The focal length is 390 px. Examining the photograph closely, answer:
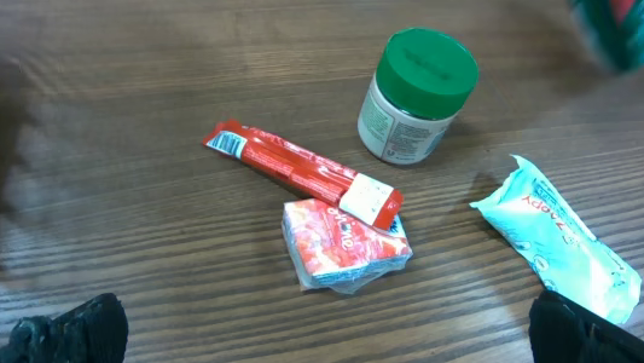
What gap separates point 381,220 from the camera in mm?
244

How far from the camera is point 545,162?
343 millimetres

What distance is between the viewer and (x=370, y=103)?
0.933 feet

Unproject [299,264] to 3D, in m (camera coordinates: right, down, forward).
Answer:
(-0.014, 0.051, 0.242)

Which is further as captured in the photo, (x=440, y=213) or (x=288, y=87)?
(x=288, y=87)

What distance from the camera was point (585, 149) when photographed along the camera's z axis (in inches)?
14.20

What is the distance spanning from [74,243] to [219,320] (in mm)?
102

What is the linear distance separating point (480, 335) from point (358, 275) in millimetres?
92

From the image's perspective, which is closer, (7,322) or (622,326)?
(7,322)

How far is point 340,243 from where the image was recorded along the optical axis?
0.241 metres

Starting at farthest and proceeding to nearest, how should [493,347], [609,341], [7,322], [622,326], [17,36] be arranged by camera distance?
1. [17,36]
2. [622,326]
3. [493,347]
4. [7,322]
5. [609,341]

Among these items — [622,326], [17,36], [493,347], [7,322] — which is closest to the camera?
[7,322]

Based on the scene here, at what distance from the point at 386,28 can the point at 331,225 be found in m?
0.256

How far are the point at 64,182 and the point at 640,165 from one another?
485 mm

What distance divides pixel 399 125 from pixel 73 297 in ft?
0.748

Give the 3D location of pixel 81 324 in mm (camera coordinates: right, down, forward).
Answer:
(-48, 29, 80)

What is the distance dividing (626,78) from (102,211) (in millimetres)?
539

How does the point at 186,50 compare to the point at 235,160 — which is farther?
the point at 186,50

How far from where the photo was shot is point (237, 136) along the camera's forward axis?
0.284 metres

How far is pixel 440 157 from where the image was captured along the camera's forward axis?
32.7 cm

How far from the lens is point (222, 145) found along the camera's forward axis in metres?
0.288

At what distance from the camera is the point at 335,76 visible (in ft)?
1.173

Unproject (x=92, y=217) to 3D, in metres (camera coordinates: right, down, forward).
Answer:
(-0.147, 0.023, 0.254)
